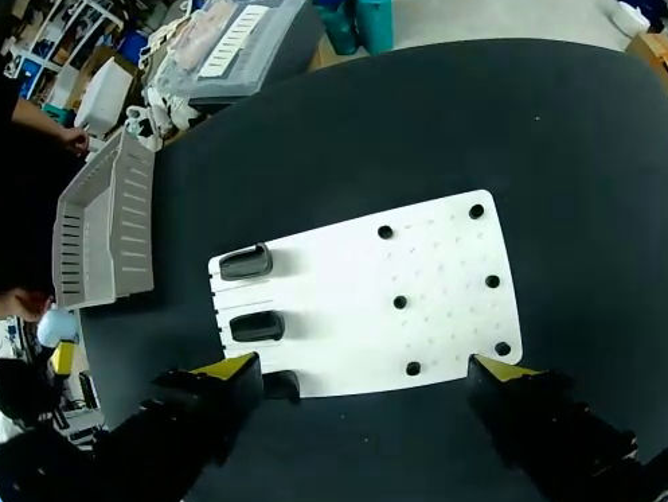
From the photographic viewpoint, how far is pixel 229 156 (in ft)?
1.037

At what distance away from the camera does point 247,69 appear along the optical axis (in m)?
0.410

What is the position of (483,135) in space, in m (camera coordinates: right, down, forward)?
(0.140, -0.112, 0.227)

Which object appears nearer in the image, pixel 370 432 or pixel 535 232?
pixel 535 232

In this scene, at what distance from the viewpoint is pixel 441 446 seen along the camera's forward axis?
21.6cm

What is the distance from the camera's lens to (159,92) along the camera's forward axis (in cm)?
65.9

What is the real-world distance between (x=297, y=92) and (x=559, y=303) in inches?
14.01

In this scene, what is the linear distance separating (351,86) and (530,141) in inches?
7.73

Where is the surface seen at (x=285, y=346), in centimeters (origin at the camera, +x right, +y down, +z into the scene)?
(-4.9, 9.3, 26.4)

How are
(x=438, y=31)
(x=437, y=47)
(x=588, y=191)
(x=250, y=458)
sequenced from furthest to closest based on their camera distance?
(x=438, y=31) > (x=250, y=458) > (x=437, y=47) > (x=588, y=191)

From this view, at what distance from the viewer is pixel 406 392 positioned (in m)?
0.232

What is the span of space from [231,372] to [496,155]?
265mm

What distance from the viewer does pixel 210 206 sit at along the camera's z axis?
318 millimetres

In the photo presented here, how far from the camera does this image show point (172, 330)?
0.328 m

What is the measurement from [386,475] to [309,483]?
3.87 inches

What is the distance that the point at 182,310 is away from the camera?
323 millimetres

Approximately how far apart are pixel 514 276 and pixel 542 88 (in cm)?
21.3

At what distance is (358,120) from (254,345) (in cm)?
25.3

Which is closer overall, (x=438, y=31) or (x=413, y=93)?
(x=413, y=93)

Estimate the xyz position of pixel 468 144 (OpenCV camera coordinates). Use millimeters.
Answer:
(124, -101, 231)

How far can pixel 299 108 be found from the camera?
0.291 m

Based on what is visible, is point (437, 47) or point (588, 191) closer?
point (588, 191)

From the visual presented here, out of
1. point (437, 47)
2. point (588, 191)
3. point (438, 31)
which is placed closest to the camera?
point (588, 191)
